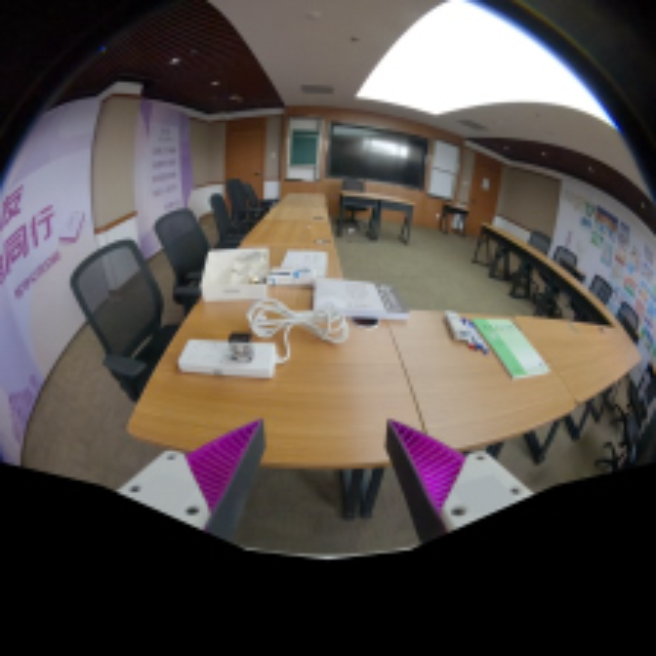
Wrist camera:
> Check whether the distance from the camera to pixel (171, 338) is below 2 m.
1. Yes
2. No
1
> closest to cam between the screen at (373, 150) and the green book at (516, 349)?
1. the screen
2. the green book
2
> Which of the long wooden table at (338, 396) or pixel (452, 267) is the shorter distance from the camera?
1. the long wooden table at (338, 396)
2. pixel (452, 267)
1
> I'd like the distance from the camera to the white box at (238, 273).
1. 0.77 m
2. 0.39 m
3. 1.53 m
1
